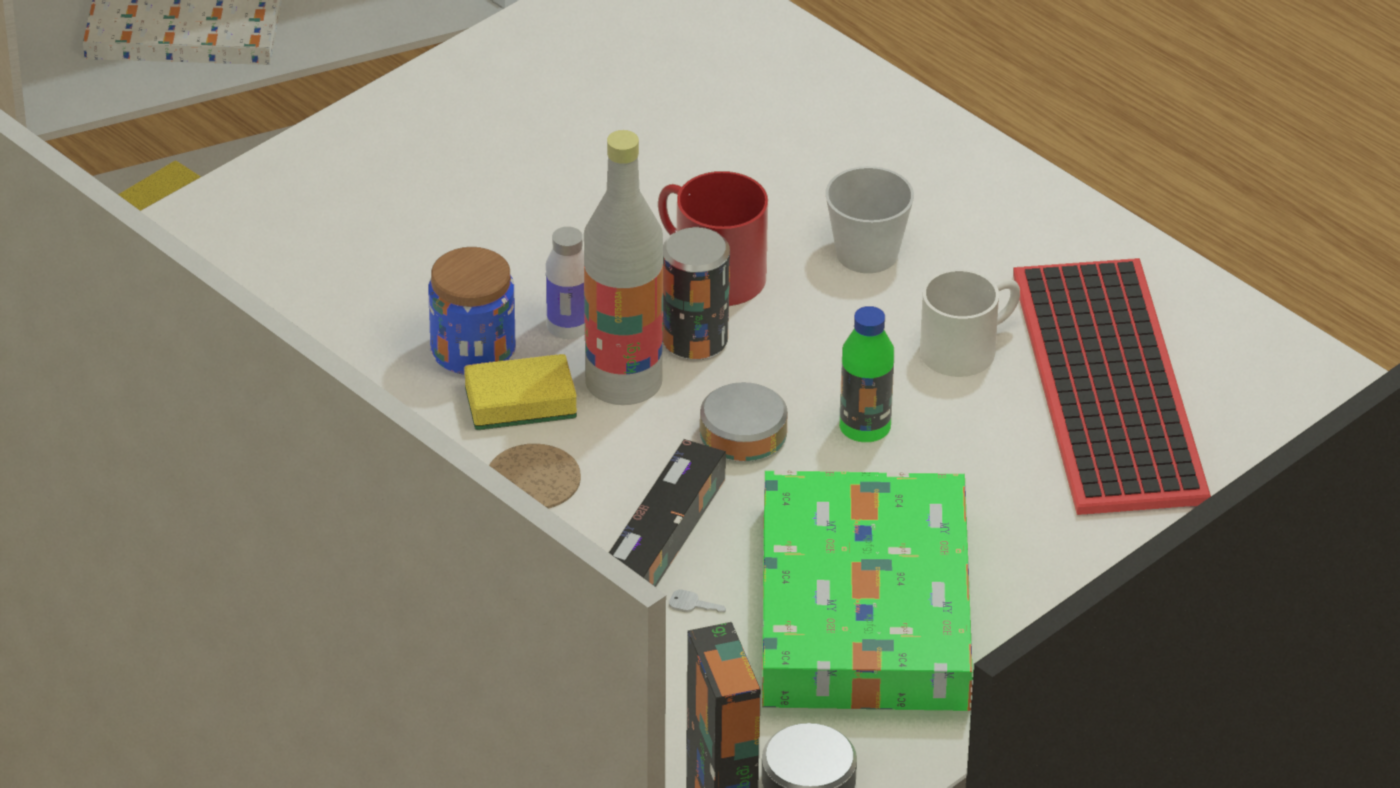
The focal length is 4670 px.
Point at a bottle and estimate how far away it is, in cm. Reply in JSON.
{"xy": [867, 378], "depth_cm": 447.6}
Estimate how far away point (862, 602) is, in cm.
428.9
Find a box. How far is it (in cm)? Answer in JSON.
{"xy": [671, 510], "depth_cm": 439.9}
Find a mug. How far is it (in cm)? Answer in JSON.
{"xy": [962, 321], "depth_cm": 455.6}
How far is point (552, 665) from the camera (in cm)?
381.4
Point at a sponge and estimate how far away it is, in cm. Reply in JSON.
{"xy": [520, 392], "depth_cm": 453.6}
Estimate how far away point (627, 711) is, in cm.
375.8
